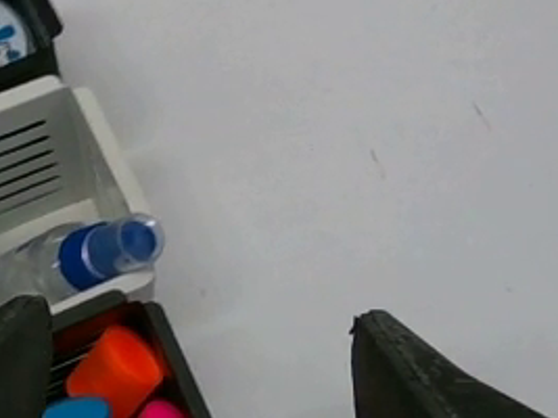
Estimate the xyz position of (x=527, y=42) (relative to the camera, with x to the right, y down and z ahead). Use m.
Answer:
(0.135, -0.090, 0.458)

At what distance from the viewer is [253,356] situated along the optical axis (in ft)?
1.217

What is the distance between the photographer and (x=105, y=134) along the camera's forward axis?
28.8 cm

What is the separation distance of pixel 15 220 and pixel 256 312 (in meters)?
0.118

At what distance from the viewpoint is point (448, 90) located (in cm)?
43.9

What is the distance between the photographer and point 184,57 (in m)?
0.426

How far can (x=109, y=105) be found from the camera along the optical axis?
1.346 feet

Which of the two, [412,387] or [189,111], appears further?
[189,111]

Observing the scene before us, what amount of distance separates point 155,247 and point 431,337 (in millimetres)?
171

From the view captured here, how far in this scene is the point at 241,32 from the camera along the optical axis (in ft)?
1.433

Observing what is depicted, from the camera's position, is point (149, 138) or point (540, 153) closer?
point (149, 138)

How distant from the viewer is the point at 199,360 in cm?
36.7

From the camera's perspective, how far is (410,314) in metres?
0.389

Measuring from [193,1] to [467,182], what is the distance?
172 millimetres

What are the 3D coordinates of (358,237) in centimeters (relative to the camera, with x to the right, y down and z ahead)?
(3.8, 1.4, 40.0)

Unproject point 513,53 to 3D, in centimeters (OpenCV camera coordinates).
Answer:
(12.6, -8.4, 45.4)

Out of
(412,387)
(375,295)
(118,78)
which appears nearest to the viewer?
(412,387)

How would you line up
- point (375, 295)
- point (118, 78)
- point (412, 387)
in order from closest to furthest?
1. point (412, 387)
2. point (375, 295)
3. point (118, 78)

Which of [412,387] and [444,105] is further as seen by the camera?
[444,105]

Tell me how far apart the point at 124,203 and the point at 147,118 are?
13.3 centimetres

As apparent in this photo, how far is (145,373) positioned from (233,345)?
0.102 metres

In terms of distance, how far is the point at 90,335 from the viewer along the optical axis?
0.277 m

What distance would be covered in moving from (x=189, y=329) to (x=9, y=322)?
0.247 metres
